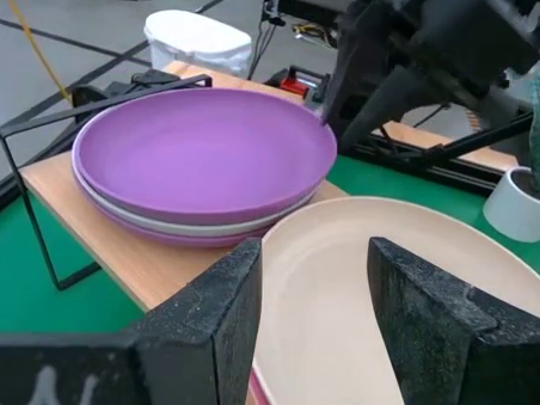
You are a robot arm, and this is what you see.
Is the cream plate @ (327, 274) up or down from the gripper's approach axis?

It's down.

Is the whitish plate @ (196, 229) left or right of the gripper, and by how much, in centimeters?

Just about 6.4 cm left.

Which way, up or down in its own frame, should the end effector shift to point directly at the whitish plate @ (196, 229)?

You'd move down.

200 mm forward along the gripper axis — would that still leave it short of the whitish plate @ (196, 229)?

No.

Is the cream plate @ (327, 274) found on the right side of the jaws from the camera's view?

Yes.

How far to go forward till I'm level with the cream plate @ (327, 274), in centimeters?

Roughly 13.3 cm ahead of the tips.

